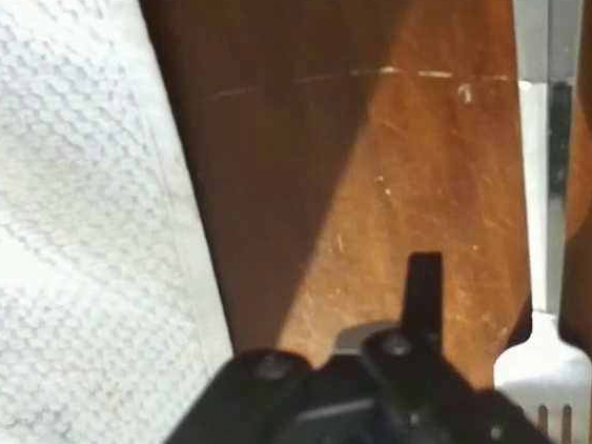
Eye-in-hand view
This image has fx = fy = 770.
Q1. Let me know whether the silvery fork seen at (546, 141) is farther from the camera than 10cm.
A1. yep

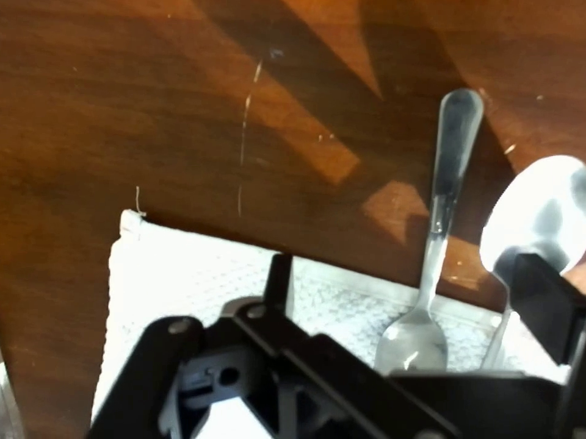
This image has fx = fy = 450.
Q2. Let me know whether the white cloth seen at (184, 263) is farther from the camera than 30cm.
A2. nope

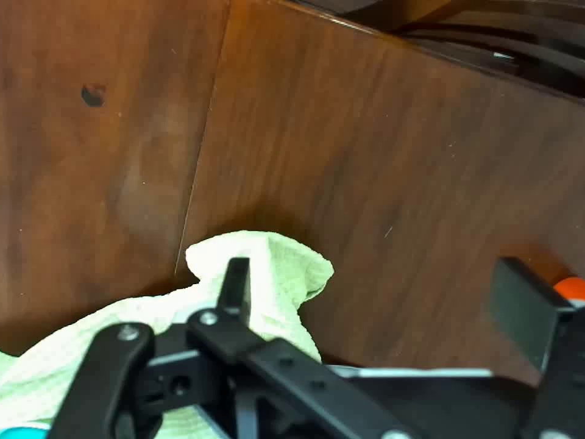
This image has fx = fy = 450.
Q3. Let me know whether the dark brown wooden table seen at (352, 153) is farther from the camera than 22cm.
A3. yep

